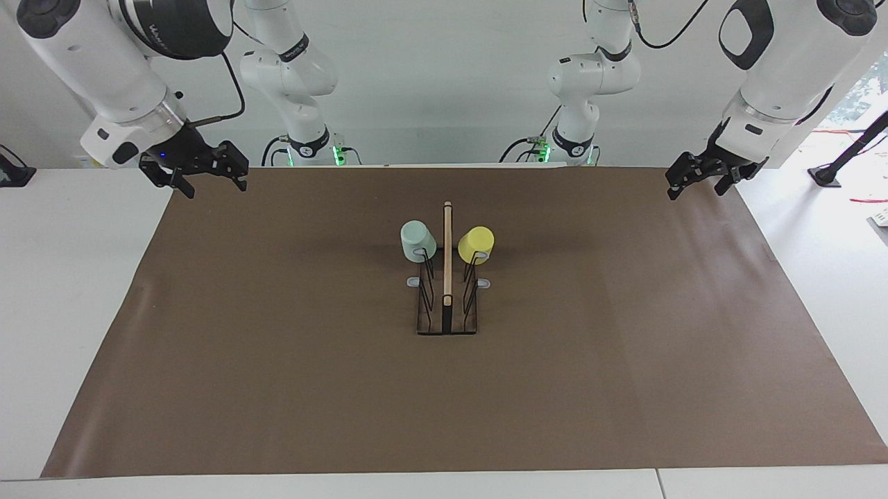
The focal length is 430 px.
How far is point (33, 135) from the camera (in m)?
1.82
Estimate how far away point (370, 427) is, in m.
0.83
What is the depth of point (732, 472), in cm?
79.3
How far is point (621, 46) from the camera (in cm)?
105.1
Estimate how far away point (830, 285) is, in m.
1.05
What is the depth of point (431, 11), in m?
1.49
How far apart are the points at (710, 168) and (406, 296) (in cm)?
65.0
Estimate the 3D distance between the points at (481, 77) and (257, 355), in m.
1.33
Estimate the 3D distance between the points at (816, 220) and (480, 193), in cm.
92.4
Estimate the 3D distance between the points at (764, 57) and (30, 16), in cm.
84.5
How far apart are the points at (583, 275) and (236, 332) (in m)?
0.81
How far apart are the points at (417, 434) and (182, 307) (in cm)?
60.8
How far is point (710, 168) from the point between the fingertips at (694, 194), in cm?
9.1
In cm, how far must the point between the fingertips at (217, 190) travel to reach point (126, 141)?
20.4
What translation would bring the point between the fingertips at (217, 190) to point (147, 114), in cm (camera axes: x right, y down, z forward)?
2.1, -6.7, -20.6
